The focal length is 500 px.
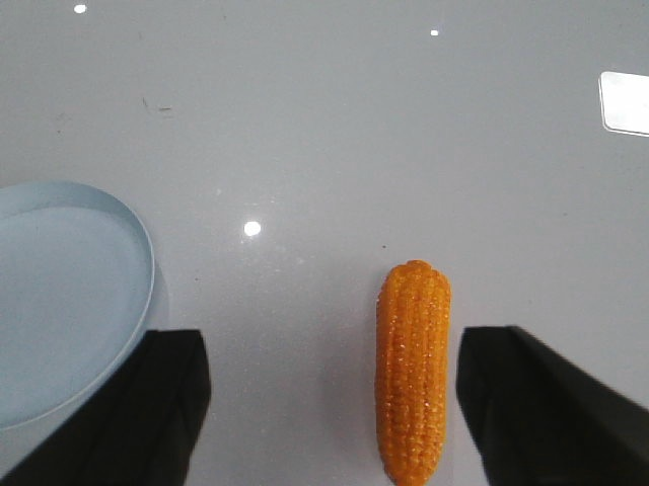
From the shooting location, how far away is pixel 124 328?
34.6 cm

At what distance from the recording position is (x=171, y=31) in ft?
1.674

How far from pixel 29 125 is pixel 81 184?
10.7cm

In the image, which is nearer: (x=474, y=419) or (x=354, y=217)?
(x=474, y=419)

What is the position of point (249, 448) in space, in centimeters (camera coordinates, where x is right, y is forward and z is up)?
(-4.4, 30.9, -13.4)

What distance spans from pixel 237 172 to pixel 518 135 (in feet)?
0.800

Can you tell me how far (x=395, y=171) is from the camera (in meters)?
0.416

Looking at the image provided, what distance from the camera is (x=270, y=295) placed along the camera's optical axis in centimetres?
36.1

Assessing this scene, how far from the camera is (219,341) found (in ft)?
1.127

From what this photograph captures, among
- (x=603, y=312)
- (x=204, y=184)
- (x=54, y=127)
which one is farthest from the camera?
(x=54, y=127)

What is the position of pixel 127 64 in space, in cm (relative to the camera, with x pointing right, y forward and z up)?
(-18.8, 48.6, 16.2)

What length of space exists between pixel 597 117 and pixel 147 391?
467 mm

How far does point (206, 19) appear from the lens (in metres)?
0.519

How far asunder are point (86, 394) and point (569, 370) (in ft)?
1.038

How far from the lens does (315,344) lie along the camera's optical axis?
342mm

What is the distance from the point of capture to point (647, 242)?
38.0cm

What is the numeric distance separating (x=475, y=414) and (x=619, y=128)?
0.427 meters

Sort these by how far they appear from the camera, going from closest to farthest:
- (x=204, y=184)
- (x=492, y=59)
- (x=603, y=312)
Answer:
(x=603, y=312), (x=204, y=184), (x=492, y=59)

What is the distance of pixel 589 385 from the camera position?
0.085 meters

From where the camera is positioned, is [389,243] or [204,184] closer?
[389,243]

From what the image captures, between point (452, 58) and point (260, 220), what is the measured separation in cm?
25.4

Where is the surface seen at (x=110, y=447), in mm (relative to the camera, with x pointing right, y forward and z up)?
(-32, 76, -33)

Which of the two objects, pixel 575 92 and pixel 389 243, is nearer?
pixel 389 243
